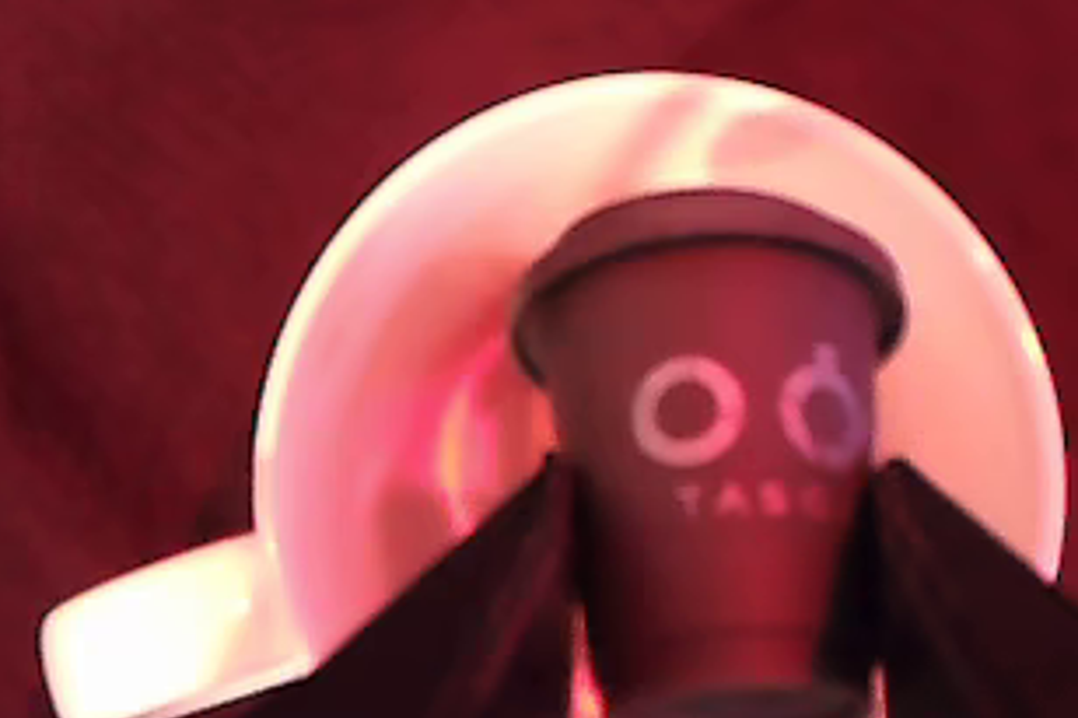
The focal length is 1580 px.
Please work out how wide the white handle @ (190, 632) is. A gripper closing on the white handle @ (190, 632) needs an opening of about 1.5 cm.
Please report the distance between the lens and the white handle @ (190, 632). The estimated depth of the white handle @ (190, 632) from the camera is 16.3 cm.
